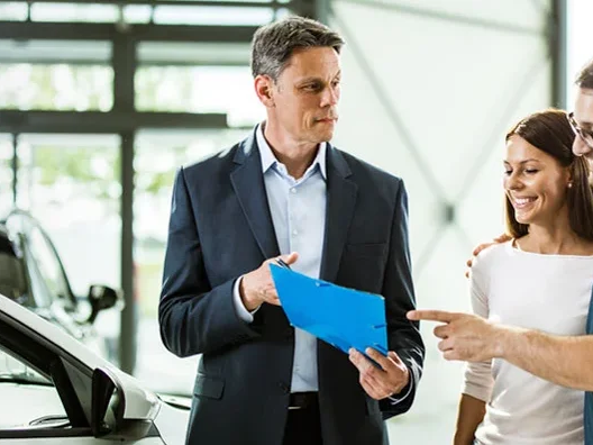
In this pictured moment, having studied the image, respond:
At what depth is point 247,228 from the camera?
2.41 m

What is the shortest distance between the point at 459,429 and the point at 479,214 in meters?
7.43

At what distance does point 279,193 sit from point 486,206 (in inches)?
301

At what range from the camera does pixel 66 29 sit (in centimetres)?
951

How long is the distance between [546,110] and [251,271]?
71 centimetres

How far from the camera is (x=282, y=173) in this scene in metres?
2.49

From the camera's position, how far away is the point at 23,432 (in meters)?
2.49

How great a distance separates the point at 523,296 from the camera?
2366mm

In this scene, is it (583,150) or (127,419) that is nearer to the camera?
(583,150)

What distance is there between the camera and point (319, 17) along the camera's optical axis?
9248mm

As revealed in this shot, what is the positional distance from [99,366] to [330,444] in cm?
50

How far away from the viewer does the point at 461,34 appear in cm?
981

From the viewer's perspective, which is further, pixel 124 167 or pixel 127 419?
pixel 124 167

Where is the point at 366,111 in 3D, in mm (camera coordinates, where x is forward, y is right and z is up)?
(9445, 560, 884)

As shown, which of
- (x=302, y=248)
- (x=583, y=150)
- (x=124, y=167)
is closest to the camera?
(x=583, y=150)

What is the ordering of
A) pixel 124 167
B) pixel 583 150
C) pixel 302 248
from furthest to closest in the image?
pixel 124 167, pixel 302 248, pixel 583 150

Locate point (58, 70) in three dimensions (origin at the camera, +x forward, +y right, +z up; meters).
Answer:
(9.45, -1.84, 1.19)

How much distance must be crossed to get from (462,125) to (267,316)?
7.64 m

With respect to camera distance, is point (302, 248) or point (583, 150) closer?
point (583, 150)

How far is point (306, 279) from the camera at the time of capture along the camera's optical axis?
2038mm

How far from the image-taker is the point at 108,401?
245cm

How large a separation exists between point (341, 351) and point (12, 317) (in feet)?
2.13

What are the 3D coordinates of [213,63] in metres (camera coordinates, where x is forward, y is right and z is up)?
(9.58, -0.65, 1.27)
